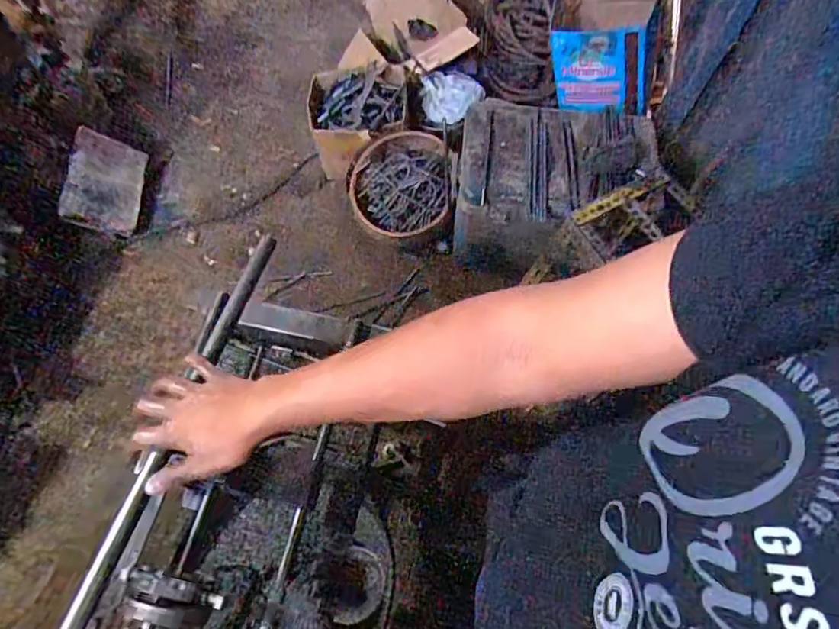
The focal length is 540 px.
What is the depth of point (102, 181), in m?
1.61
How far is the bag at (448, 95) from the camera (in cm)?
164.8
